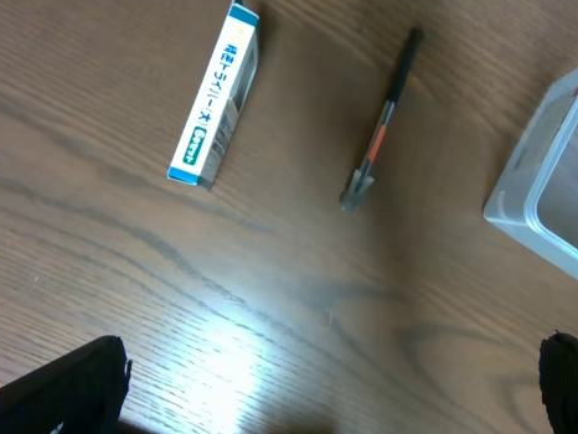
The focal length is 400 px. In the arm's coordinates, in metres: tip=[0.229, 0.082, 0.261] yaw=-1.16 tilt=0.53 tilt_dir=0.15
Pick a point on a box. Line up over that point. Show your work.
Box: pixel (205, 141)
Where the gripper would land: (296, 266)
Gap right in the picture ≈ -0.069 m
Gap up in the picture ≈ 0.093 m
Picture right, in the arm's axes = (cos(yaw), sin(yaw)) = (cos(-1.16), sin(-1.16)) = (0.399, -0.917)
Picture up, in the arm's axes = (-sin(yaw), cos(yaw)) = (0.917, 0.399)
Move = gap right * picture right + gap up * picture up = -0.069 * (0.399, -0.917) + 0.093 * (0.917, 0.399) = (0.058, 0.100) m
Target = tip + move = (0.229, 0.082) + (0.058, 0.100) = (0.287, 0.182) m
Length of the move = sqrt(0.058^2 + 0.100^2) = 0.116 m
Lined up before moving (within 0.02 m)? 0.116 >= 0.02, so no
